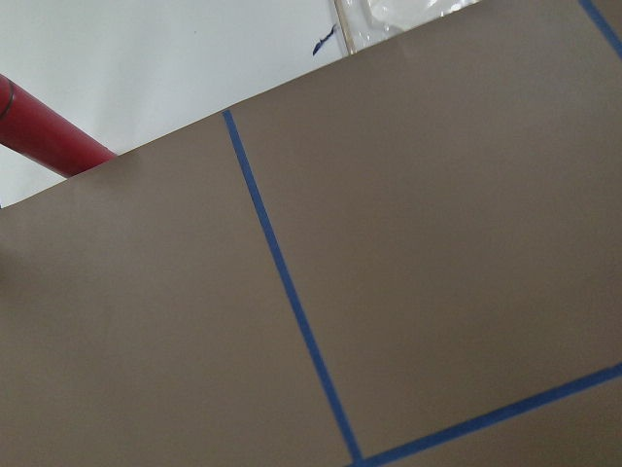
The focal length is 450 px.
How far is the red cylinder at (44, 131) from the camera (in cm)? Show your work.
Actual size ≈ 5.8 cm
Edges: (28, 157), (57, 114)
Size in the image = √((57 - 28)² + (157 - 114)²) = 52 px
Depth = focal length · actual size / size in the image = 450 · 5.8 / 52 = 50.2 cm
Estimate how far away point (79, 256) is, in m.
0.51
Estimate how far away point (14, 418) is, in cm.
47.5
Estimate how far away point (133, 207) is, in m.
0.51
